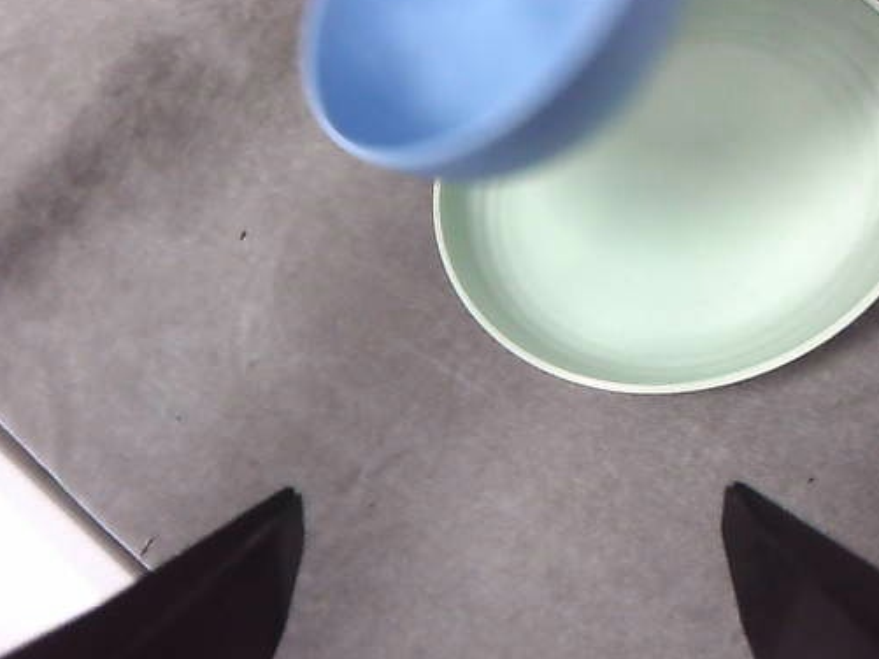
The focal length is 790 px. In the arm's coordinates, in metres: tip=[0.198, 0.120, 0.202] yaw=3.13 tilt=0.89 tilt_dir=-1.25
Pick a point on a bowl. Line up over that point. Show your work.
Bowl: pixel (490, 35)
Going straight down, the gripper lands at: (705, 623)
Error right in the image ≈ -0.048 m
Error up in the image ≈ 0.209 m
Image right, in the arm's axes = (cos(yaw), sin(yaw)) = (cos(3.13), sin(3.13)) = (-1.000, 0.012)
Image up, in the arm's axes = (-sin(yaw), cos(yaw)) = (-0.012, -1.000)
Move = error right * image right + error up * image up = -0.048 * (-1.000, 0.012) + 0.209 * (-0.012, -1.000) = (0.045, -0.210) m
New position = tip + move = (0.198, 0.120) + (0.045, -0.210) = (0.243, -0.090) m
Distance to move = sqrt(0.045^2 + (-0.210)^2) = 0.215 m
Lined up already (within 0.02 m)? 0.215 >= 0.02, so no
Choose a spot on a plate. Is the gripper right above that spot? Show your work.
Plate: pixel (709, 202)
Going straight down, the gripper lands at: (705, 623)
Error right in the image ≈ 0.020 m
Error up in the image ≈ 0.162 m
Image right, in the arm's axes = (cos(yaw), sin(yaw)) = (cos(3.13), sin(3.13)) = (-1.000, 0.012)
Image up, in the arm's axes = (-sin(yaw), cos(yaw)) = (-0.012, -1.000)
Move = error right * image right + error up * image up = 0.020 * (-1.000, 0.012) + 0.162 * (-0.012, -1.000) = (-0.022, -0.162) m
New position = tip + move = (0.198, 0.120) + (-0.022, -0.162) = (0.176, -0.042) m
Distance to move = sqrt((-0.022)^2 + (-0.162)^2) = 0.163 m
Lined up (within 0.02 m)? 0.163 >= 0.02, so no
